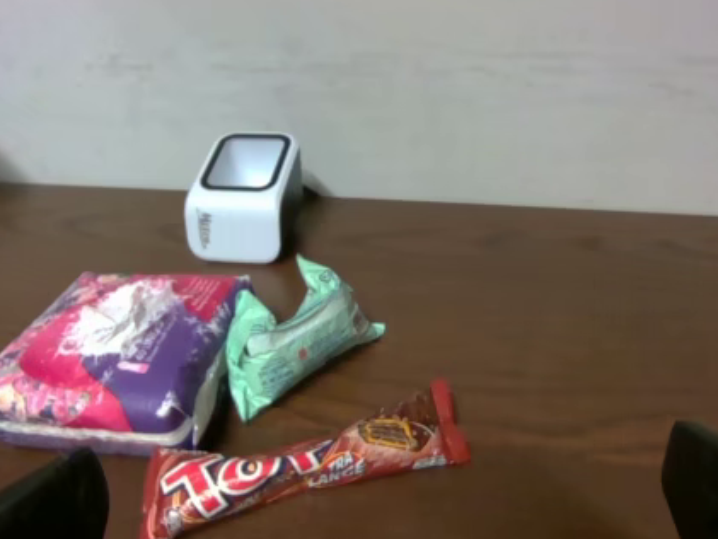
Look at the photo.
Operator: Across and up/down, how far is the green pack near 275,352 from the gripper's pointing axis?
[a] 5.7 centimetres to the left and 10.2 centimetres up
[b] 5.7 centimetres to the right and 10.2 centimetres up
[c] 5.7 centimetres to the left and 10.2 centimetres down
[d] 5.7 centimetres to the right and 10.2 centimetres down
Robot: [c] 5.7 centimetres to the left and 10.2 centimetres down
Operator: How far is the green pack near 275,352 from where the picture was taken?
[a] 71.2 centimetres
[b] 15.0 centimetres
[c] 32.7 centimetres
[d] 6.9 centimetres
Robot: [c] 32.7 centimetres
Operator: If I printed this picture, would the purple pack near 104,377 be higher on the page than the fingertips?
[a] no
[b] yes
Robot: [b] yes
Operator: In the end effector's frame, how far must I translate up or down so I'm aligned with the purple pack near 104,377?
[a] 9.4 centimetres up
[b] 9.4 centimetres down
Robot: [b] 9.4 centimetres down
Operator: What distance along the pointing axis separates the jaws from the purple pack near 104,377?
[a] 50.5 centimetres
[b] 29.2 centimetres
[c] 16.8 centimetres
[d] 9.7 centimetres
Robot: [c] 16.8 centimetres
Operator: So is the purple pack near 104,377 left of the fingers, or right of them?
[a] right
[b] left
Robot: [b] left
